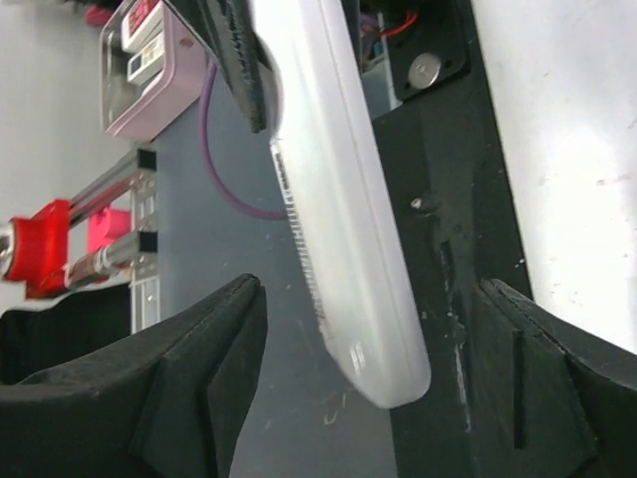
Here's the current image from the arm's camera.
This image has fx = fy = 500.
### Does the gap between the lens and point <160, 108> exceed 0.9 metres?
Nope.

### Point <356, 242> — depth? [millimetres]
Somewhere near 120 millimetres.

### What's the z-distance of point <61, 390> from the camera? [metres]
About 0.067 metres.

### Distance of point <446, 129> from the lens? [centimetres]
I'd say 37.5 centimetres.

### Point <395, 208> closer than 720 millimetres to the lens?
Yep.

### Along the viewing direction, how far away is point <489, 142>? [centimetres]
Looks like 34.7 centimetres.

